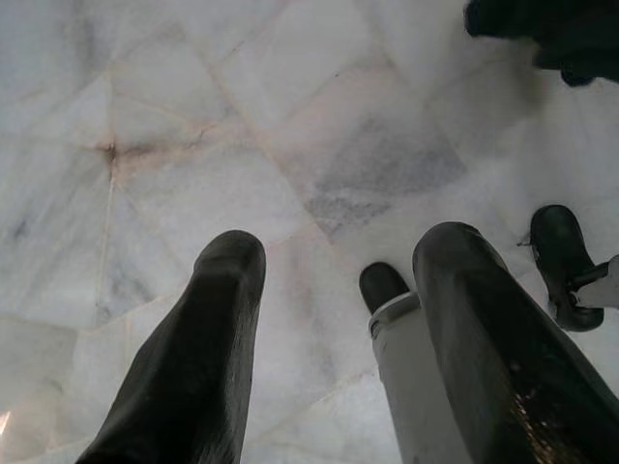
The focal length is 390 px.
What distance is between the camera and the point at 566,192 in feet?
1.931

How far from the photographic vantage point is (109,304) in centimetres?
64.5

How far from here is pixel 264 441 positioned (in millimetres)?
631

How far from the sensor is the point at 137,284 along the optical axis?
2.109ft

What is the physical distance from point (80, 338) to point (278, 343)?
1.112 ft

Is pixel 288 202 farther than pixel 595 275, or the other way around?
pixel 288 202

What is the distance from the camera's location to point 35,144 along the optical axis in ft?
2.086

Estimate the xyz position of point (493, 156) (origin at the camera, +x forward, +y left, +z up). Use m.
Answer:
(0.594, -0.285, 0.117)

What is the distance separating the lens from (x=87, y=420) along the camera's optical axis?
0.657 meters

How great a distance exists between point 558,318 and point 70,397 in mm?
803

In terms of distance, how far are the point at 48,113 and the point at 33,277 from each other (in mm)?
278

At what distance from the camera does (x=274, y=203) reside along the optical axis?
616mm

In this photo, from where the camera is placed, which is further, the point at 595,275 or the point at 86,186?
the point at 86,186

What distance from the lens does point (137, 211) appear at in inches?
24.88

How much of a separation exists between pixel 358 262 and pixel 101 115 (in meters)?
0.484

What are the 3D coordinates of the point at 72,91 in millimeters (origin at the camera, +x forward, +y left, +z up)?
(628, 392, 231)

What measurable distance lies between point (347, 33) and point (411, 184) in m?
0.253

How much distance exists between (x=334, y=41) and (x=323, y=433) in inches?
24.73

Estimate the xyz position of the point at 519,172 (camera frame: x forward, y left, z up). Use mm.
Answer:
(592, -325, 91)

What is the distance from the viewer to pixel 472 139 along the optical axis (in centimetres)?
59.5
